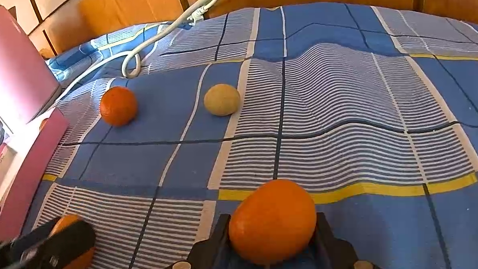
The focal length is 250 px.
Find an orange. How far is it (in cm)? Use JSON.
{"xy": [272, 224], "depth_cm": 9.4}
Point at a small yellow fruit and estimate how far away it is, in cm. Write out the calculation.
Pixel: (221, 99)
Edges: (221, 83), (221, 116)
Size in the image = 116 - 83 = 33 px
Physical size ≈ 2.6 cm
Depth = focal length * physical size / size in the image = 250 * 2.6 / 33 = 19.7 cm
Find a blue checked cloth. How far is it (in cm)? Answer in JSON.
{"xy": [442, 148], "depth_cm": 13.8}
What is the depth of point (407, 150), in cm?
14.2
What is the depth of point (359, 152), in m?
0.141
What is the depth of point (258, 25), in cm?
29.6
